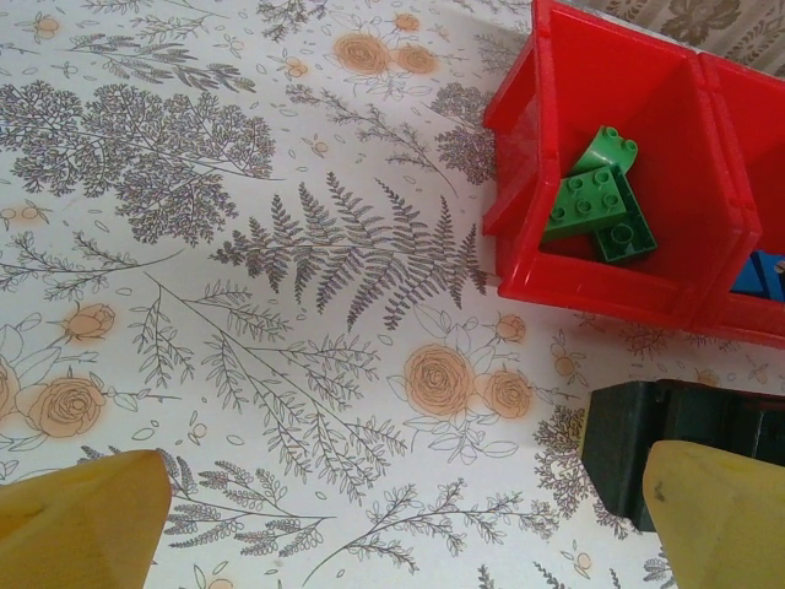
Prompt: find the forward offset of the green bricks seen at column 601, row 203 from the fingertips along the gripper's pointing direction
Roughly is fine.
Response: around 215 millimeters

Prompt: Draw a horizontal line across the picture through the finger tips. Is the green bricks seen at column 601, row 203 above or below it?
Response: above

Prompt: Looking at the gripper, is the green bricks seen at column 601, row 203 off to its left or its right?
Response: right

